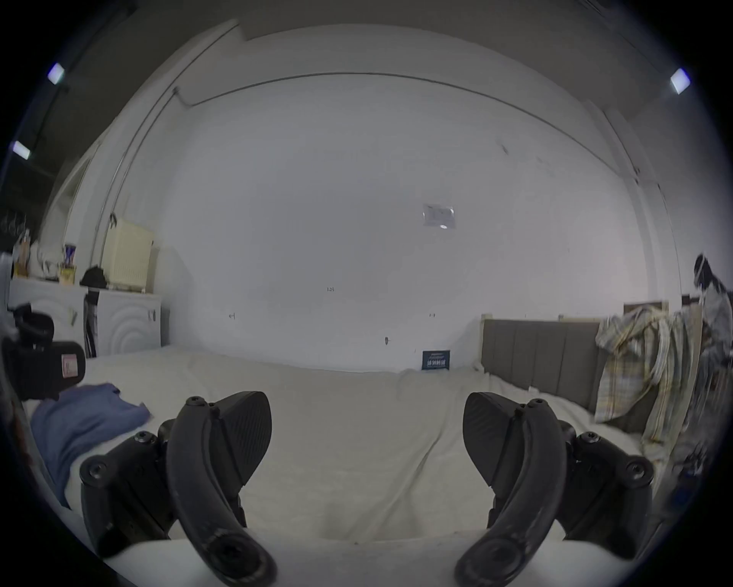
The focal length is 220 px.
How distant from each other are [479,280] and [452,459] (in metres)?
1.16

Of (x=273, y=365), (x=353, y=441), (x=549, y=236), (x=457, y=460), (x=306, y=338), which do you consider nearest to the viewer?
(x=457, y=460)

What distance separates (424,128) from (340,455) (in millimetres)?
2017

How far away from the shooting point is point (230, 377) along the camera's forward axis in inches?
30.73

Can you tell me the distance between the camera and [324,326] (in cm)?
123.7

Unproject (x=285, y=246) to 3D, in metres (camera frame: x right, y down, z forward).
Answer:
(-0.503, -0.295, 1.275)

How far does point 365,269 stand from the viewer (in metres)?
1.28

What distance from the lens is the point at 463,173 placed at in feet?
4.44

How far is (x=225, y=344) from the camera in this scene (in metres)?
1.21

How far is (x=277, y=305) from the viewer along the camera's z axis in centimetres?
124.1

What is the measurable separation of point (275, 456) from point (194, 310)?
135.4 centimetres

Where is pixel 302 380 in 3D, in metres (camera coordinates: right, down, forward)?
(-0.289, 0.395, 0.913)

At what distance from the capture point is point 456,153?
1.37 metres

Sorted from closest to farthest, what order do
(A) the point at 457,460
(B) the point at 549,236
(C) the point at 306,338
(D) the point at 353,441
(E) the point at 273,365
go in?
(A) the point at 457,460, (D) the point at 353,441, (E) the point at 273,365, (C) the point at 306,338, (B) the point at 549,236

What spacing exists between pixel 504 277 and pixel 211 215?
2.16m

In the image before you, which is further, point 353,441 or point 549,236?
point 549,236

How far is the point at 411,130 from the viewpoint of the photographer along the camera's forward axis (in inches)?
54.01

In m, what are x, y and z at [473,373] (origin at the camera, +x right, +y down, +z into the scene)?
(0.572, 0.428, 1.020)

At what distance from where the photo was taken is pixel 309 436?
47.0cm

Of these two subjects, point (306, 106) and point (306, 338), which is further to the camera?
point (306, 106)

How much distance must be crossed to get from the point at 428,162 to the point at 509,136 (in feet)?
3.45

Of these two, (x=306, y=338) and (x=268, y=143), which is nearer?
(x=306, y=338)

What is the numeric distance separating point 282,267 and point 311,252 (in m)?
0.20
